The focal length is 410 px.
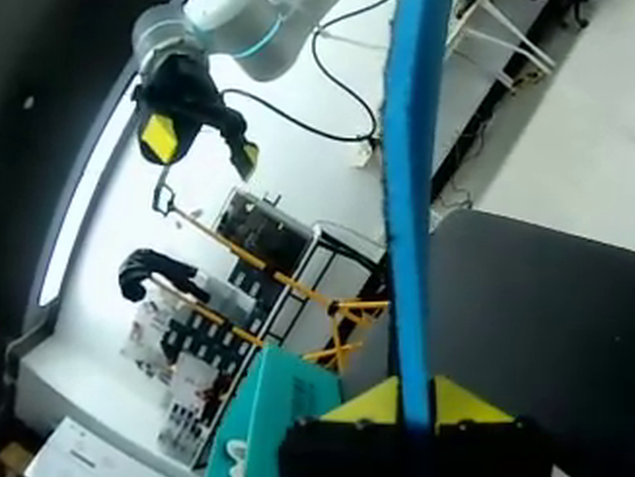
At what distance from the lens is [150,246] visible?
10.946 ft

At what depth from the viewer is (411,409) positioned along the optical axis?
0.275ft

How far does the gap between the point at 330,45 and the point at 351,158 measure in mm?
916

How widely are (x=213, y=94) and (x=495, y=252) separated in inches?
15.42

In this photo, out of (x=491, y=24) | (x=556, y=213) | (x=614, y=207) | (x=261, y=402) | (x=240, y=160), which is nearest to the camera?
(x=240, y=160)

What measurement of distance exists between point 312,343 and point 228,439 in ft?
8.637

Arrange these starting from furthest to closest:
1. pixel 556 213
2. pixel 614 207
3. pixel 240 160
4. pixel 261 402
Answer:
pixel 556 213 → pixel 614 207 → pixel 261 402 → pixel 240 160

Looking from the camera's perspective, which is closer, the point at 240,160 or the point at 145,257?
the point at 240,160

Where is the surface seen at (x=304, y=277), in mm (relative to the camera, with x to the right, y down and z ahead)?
(-100, 295, 3138)

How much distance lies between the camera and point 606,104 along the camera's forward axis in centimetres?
160.9

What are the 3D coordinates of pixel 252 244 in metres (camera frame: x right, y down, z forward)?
(-0.461, 0.040, 2.861)

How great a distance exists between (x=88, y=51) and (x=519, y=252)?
350.2 centimetres

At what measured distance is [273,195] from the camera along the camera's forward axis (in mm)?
3198

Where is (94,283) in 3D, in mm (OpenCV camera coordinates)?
(-2141, 411, 3456)

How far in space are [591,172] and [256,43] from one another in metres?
1.623

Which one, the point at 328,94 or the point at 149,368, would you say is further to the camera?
the point at 149,368

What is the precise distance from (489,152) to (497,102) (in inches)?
27.77

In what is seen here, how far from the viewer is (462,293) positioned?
508 millimetres

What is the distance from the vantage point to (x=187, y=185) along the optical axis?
124.72 inches

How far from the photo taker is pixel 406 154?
0.074 metres

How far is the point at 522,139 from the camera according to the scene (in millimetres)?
2336

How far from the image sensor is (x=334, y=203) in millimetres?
3211

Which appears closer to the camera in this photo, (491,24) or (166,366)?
(491,24)
